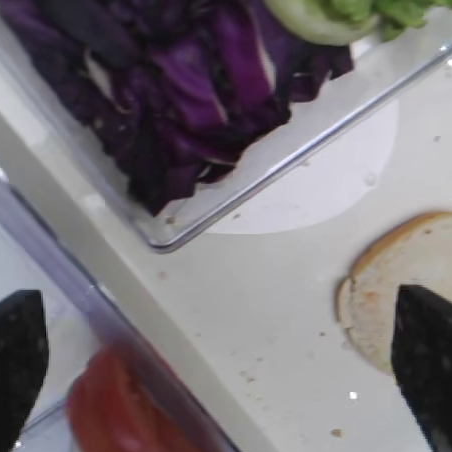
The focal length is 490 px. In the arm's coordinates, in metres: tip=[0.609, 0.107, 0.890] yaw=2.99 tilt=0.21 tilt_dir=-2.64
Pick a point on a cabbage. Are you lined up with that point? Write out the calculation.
Cabbage: at (166, 87)
Where the gripper would land: (180, 218)
Error right in the picture ~ -0.006 m
Error up in the picture ~ 0.057 m
Picture right, in the arm's axes = (cos(yaw), sin(yaw)) = (cos(2.99), sin(2.99)) = (-0.989, 0.151)
Picture up, in the arm's axes = (-sin(yaw), cos(yaw)) = (-0.151, -0.989)
Move = error right * picture right + error up * picture up = -0.006 * (-0.989, 0.151) + 0.057 * (-0.151, -0.989) = (-0.003, -0.057) m
Target = tip + move = (0.609, 0.107) + (-0.003, -0.057) = (0.606, 0.050) m
Distance to move = sqrt((-0.003)**2 + (-0.057)**2) = 0.057 m
Lined up (within 0.02 m)? 0.057 >= 0.02, so no
